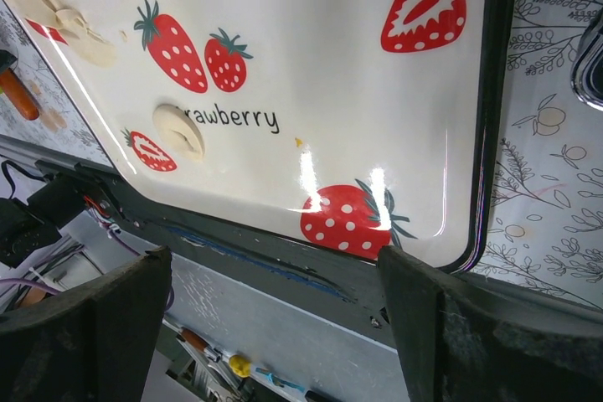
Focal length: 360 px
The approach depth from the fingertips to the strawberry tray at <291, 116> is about 0.103 m.
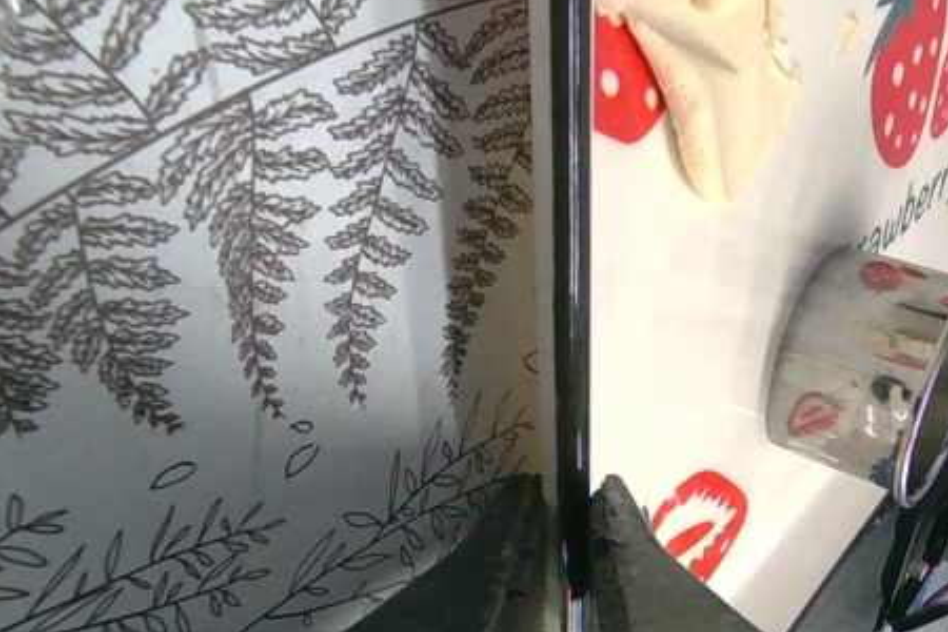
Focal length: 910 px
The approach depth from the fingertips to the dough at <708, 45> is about 0.050 m.
